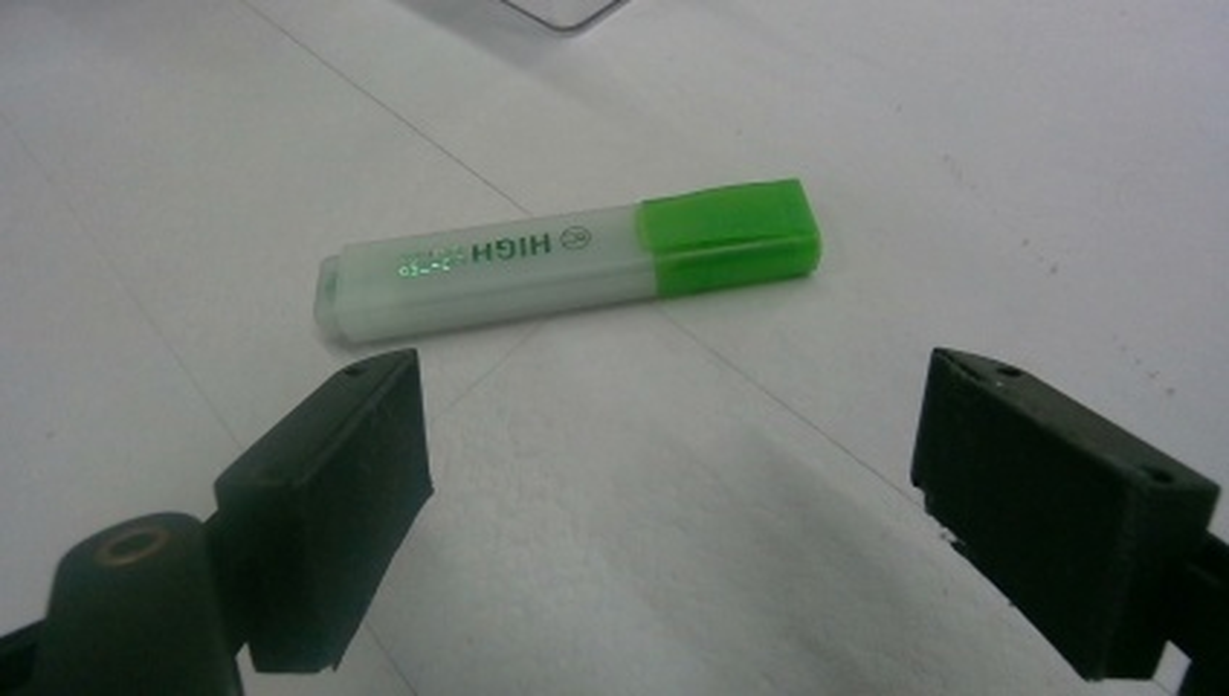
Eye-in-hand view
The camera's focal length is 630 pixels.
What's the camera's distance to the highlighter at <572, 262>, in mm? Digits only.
149
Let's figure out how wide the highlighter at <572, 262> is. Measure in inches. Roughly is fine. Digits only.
1
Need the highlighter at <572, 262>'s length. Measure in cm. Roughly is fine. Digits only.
12
